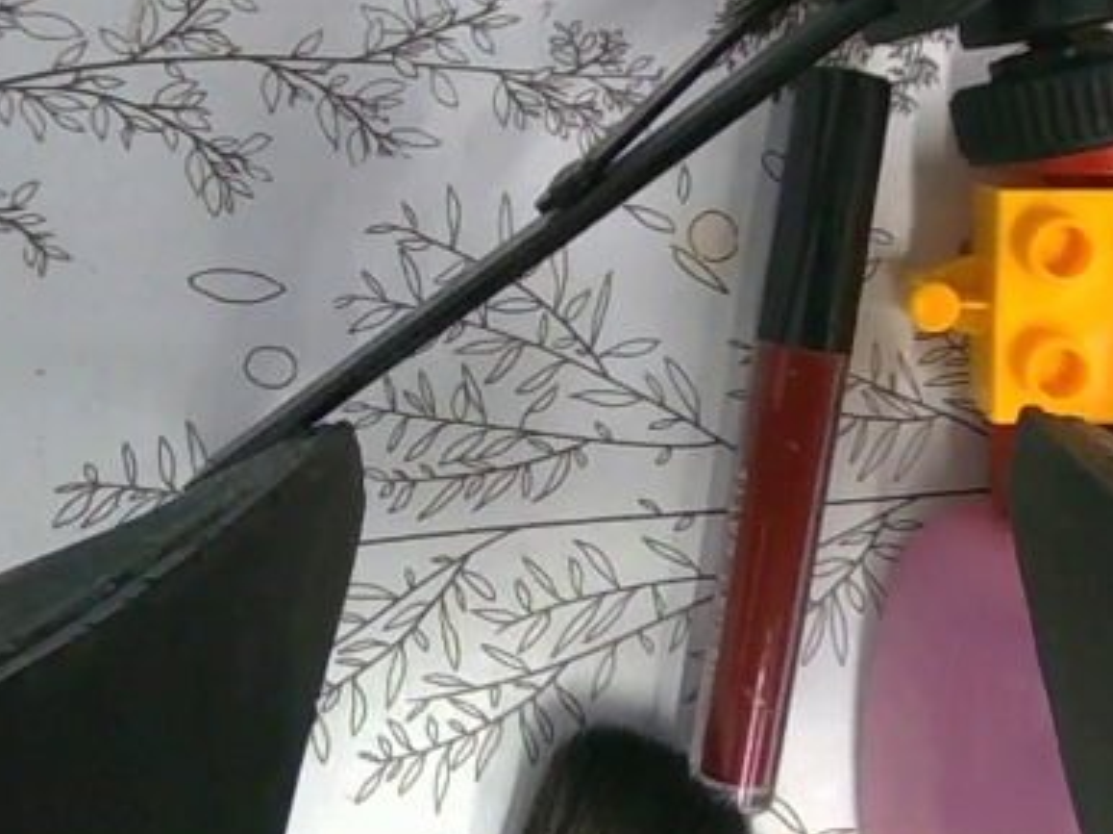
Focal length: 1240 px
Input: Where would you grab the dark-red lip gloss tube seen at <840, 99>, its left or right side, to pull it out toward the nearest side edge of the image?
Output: Right.
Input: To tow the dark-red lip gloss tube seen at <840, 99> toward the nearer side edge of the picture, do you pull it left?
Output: No.
